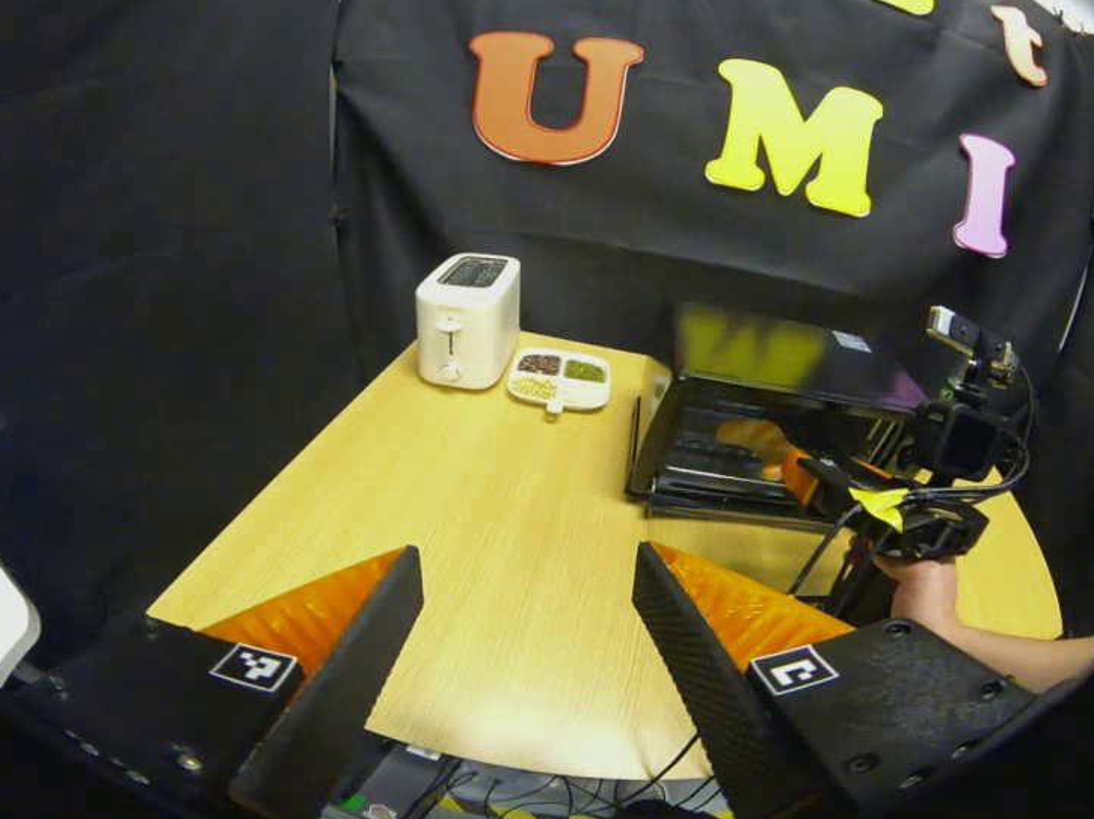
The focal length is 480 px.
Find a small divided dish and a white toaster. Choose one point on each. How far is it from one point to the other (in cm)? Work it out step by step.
Small divided dish: pixel (562, 380), depth ≈ 68.9 cm
White toaster: pixel (467, 293), depth ≈ 62.0 cm
Gap across the image ≈ 18.4 cm
Depth gap = 68.9 − 62.0 = 6.9 cm
Total distance = √(gap across the image² + depth gap²) = √(18.4² + 6.9²) = 19.7 cm
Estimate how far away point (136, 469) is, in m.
0.597
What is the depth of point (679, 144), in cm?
74.4
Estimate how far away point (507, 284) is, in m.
0.666
